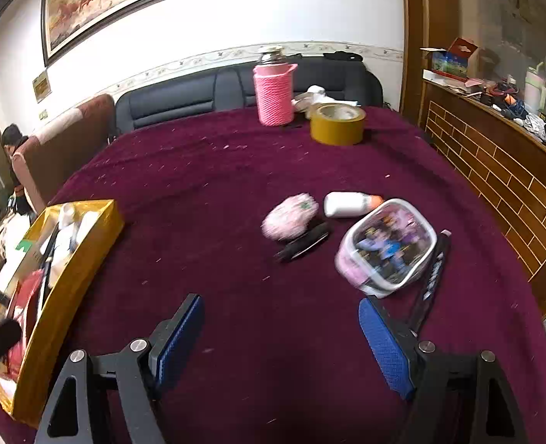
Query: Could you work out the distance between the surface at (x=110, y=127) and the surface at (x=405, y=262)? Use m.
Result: About 1.96 metres.
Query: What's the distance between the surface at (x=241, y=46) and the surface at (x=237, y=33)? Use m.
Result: The distance is about 0.11 metres.
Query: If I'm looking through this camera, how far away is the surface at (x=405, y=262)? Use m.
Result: Roughly 0.18 metres.
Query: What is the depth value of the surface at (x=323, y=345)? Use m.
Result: 0.16 metres, roughly.
